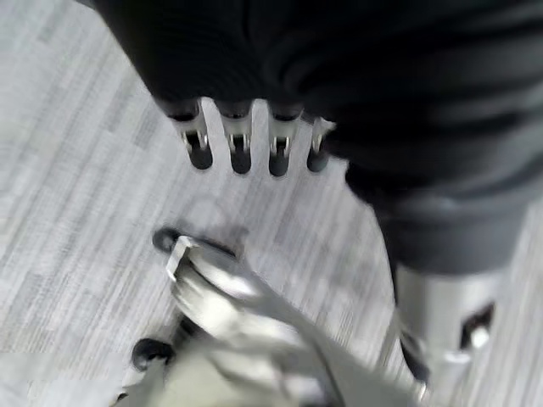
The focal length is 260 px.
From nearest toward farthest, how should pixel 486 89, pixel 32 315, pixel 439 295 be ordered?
pixel 486 89 → pixel 439 295 → pixel 32 315

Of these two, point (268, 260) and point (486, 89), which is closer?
point (486, 89)

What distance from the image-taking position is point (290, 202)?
638 mm

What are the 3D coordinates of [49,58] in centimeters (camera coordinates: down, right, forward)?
(-34.4, -48.4, 56.1)

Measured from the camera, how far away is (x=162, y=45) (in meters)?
0.07

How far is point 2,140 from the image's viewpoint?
1.764 feet

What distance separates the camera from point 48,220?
1.789 ft

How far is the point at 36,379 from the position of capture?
0.53 meters

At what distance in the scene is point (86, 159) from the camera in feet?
1.85

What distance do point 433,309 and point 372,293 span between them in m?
0.65

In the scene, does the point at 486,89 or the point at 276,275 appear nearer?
the point at 486,89

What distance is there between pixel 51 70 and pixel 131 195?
1.025 feet

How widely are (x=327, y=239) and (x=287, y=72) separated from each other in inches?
23.75

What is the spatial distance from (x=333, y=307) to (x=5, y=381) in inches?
27.51

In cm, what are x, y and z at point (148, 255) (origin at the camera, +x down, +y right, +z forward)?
(7.9, -27.9, 57.7)

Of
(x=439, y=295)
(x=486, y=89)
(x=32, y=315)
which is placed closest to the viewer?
(x=486, y=89)

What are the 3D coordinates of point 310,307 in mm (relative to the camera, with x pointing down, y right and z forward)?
(212, 82, 637)

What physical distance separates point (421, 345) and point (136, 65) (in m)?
0.13

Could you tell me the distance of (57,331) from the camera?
53.9cm

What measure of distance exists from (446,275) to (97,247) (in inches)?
25.64

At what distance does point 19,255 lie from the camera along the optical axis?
532mm

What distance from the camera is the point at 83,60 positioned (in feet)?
1.88
